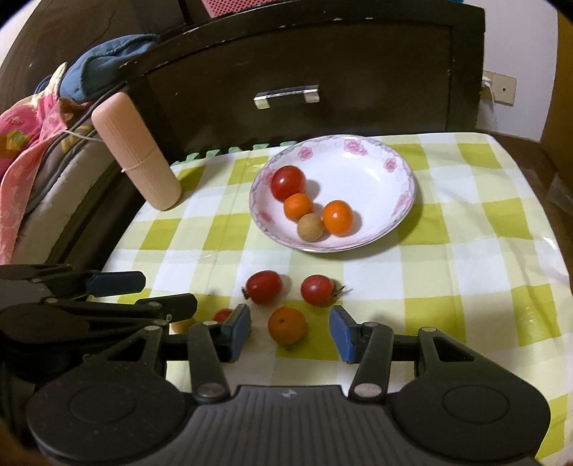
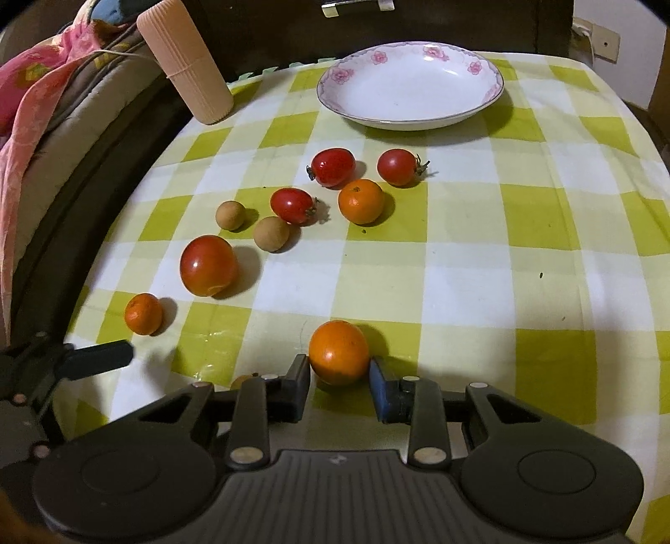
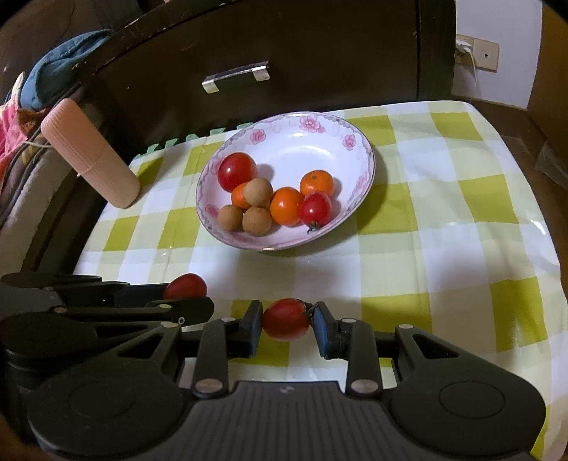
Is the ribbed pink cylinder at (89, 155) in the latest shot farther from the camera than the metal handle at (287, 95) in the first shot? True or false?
false
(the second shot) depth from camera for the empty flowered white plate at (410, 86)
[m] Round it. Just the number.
0.27
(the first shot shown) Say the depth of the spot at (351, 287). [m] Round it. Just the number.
0.24
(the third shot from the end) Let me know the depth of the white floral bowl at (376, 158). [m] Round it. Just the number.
0.30
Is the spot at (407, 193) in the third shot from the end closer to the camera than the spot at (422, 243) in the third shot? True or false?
false
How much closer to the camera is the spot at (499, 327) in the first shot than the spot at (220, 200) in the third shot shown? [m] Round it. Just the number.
0.10
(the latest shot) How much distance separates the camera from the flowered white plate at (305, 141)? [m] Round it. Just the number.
0.29
